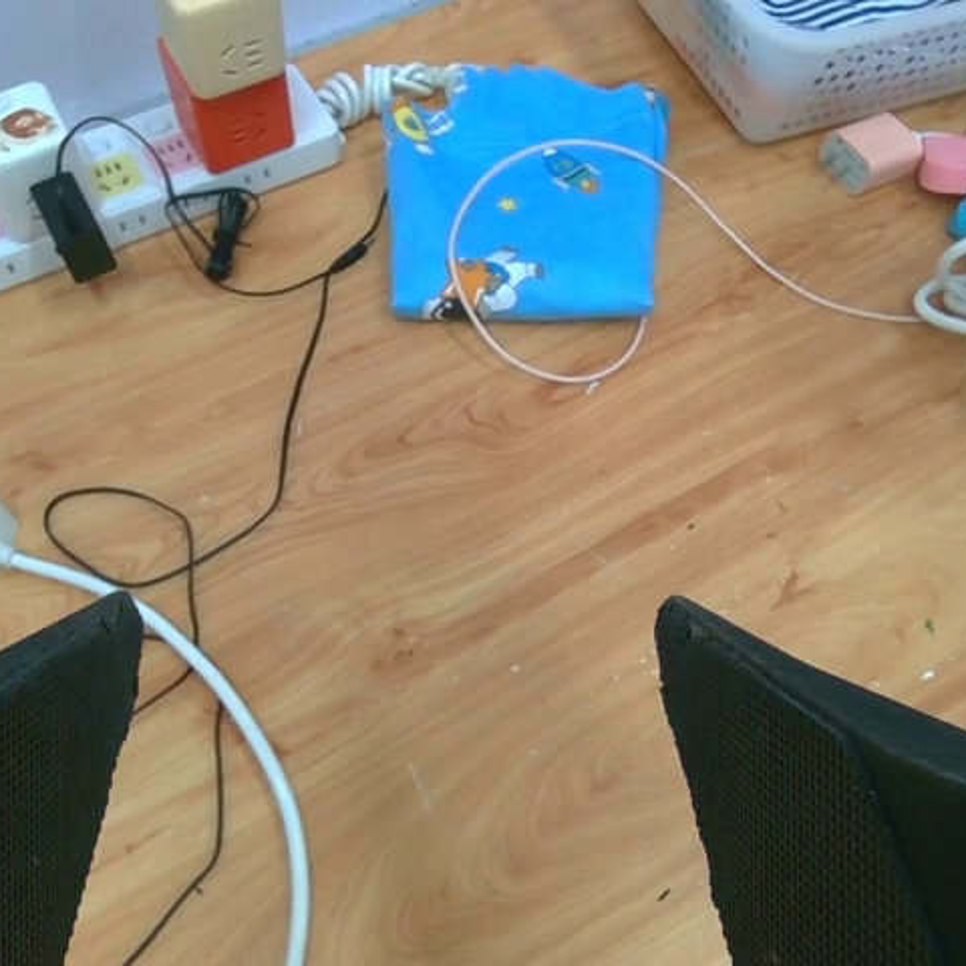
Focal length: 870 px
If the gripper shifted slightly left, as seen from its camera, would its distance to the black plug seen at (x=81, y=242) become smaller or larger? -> smaller
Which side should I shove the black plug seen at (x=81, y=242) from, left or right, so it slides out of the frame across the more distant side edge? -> left
